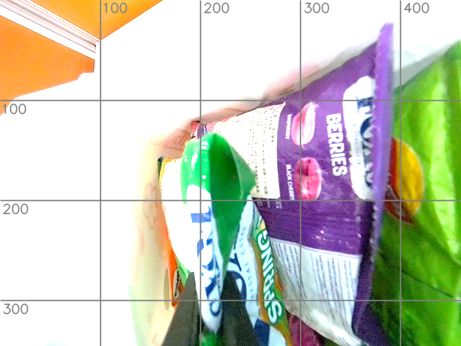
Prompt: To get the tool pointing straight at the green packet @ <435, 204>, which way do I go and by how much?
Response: Right by 75 mm, then up by 41 mm.

